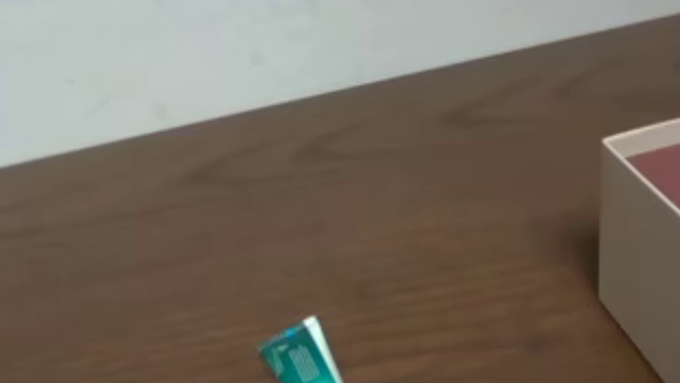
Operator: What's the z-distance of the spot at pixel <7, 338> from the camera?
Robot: 41.0 cm.
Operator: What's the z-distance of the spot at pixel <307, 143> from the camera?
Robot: 55.0 cm.
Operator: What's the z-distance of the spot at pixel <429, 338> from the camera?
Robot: 35.1 cm.
